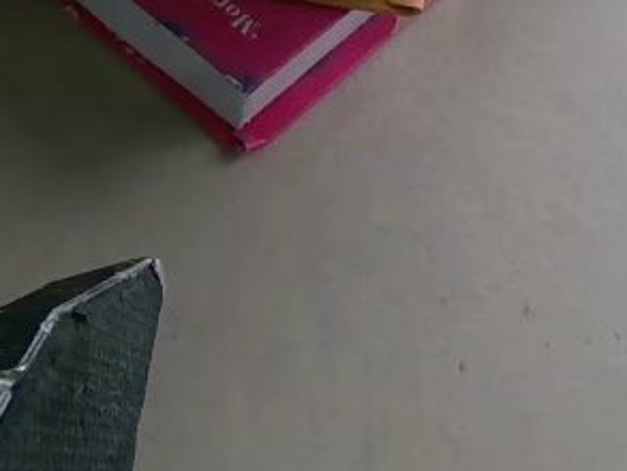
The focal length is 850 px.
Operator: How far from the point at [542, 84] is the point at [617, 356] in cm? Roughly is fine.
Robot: About 7 cm.
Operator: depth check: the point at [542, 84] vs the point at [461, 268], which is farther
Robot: The point at [542, 84].
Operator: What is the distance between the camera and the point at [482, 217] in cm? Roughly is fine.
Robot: About 19 cm.
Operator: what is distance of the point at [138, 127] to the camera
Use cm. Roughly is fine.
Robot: About 18 cm.
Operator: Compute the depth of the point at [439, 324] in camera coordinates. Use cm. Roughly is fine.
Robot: About 18 cm.
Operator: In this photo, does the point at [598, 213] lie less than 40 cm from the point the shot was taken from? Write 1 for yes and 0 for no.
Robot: 1
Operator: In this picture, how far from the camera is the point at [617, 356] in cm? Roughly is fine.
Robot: About 18 cm.
